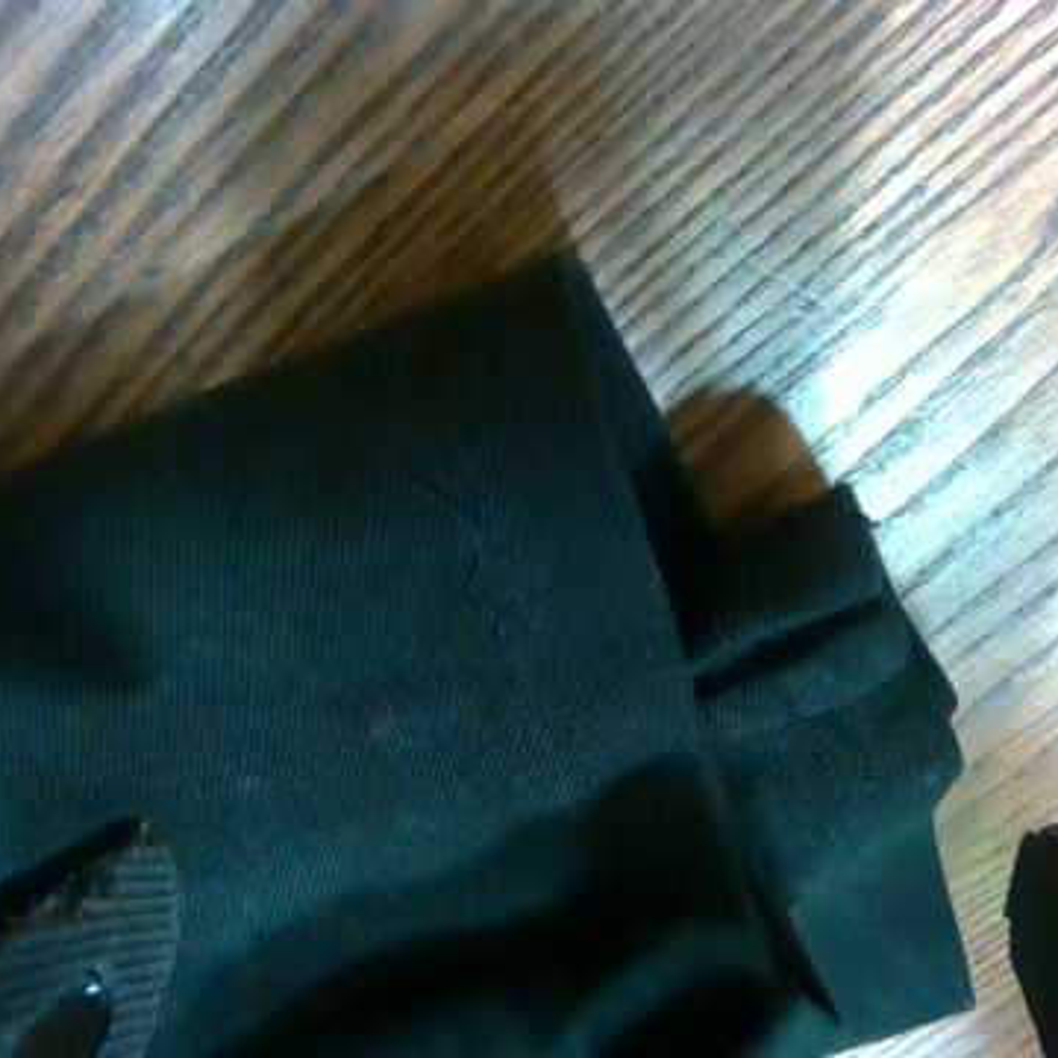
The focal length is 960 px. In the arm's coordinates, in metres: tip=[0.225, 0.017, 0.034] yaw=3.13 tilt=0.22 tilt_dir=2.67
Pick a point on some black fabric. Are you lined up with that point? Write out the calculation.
Black fabric: at (354, 627)
Spot straight below the gripper: (547, 696)
Gap right in the picture ≈ -0.022 m
Gap up in the picture ≈ 0.011 m
Picture right, in the arm's axes = (cos(yaw), sin(yaw)) = (cos(3.13), sin(3.13)) = (-1.000, 0.012)
Picture up, in the arm's axes = (-sin(yaw), cos(yaw)) = (-0.012, -1.000)
Move = gap right · picture right + gap up · picture up = -0.022 · (-1.000, 0.012) + 0.011 · (-0.012, -1.000) = (0.022, -0.011) m
Goal = tip + move = (0.225, 0.017) + (0.022, -0.011) = (0.247, 0.006) m
Length of the move = √(0.022² + (-0.011)²) = 0.025 m
Lined up (within 0.02 m)? 0.025 ≥ 0.02, so no
